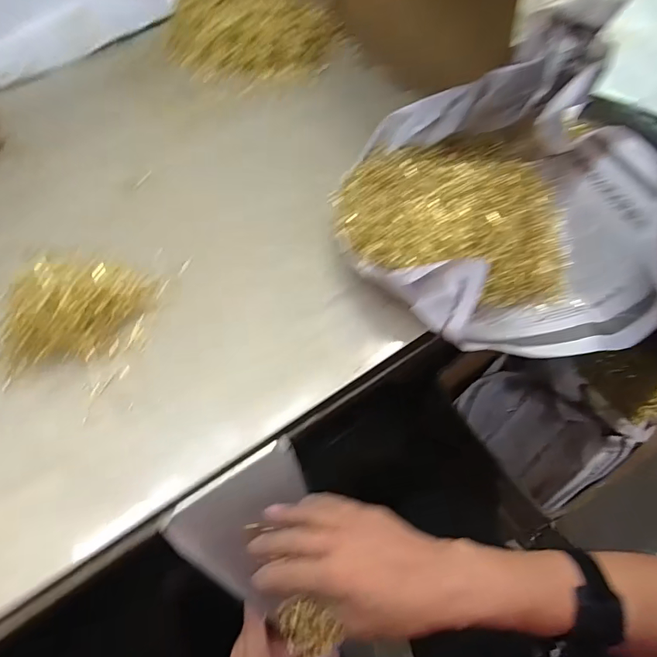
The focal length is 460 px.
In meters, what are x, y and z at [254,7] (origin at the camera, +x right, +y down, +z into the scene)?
(-0.109, -0.480, 0.693)

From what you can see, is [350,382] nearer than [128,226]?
Yes

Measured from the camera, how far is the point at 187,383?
439mm

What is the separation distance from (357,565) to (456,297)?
0.22m

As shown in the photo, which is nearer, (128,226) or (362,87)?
(128,226)

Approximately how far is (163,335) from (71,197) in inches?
9.83

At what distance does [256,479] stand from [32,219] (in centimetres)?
41.5

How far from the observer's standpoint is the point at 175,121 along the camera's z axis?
0.64 m

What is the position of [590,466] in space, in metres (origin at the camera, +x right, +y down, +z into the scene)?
(0.540, 0.285, 0.908)

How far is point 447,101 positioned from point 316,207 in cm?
18.4

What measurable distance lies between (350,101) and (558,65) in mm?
281

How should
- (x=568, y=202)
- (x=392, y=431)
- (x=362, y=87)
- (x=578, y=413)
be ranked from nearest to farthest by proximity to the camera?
(x=568, y=202) → (x=362, y=87) → (x=392, y=431) → (x=578, y=413)

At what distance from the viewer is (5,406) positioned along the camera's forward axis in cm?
43.0

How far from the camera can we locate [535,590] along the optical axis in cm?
29.8

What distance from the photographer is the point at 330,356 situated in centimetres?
43.8

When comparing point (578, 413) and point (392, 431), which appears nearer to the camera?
point (392, 431)

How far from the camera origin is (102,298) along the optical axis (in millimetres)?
446

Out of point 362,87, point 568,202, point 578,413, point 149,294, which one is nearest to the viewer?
point 149,294

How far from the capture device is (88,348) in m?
0.44

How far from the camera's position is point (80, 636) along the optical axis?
517mm

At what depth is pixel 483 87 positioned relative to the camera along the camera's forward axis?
1.546ft

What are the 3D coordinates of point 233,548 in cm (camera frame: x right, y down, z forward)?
(-8.0, 18.8, 39.0)

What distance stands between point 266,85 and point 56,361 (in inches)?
19.00
